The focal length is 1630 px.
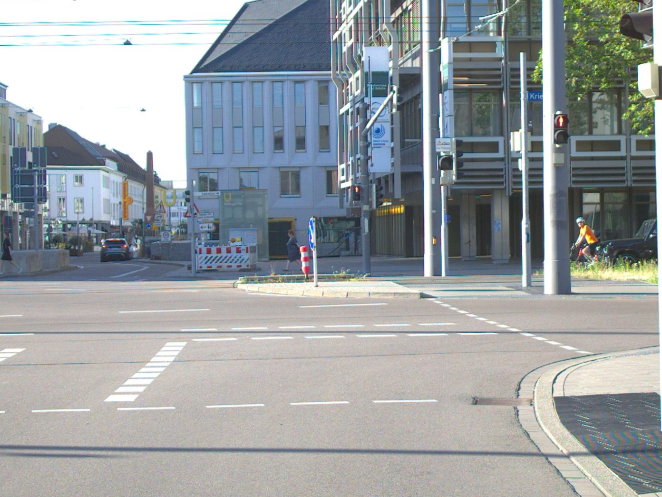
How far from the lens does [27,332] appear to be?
72.2 ft

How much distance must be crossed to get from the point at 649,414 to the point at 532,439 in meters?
1.51

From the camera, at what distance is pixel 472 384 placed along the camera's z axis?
14.9 metres

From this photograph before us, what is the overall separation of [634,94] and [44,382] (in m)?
54.4

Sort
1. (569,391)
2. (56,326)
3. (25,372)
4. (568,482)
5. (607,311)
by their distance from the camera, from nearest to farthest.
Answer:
(568,482), (569,391), (25,372), (56,326), (607,311)

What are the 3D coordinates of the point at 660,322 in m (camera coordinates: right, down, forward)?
(4.76, 1.06, 23.50)

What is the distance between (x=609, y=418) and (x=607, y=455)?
1892 mm

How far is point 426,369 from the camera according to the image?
53.7 ft

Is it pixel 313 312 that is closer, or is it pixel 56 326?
pixel 56 326

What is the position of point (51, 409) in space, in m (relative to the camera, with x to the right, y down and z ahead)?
(-2.24, 1.28, 13.07)

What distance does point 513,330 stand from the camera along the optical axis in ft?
72.0

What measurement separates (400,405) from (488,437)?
6.44 ft

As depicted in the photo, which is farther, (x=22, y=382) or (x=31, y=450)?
(x=22, y=382)

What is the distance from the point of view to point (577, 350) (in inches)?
750

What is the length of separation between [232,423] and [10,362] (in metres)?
6.24

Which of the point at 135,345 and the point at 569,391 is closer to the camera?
the point at 569,391

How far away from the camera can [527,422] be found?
12.4m

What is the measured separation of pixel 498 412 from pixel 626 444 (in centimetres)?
204

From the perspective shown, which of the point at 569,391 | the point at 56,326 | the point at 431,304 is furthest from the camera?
the point at 431,304

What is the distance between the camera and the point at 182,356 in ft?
60.2

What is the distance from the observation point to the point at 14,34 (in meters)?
36.7

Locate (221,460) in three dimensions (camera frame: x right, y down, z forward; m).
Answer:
(-0.68, 1.32, 10.26)

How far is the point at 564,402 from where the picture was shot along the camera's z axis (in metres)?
13.6
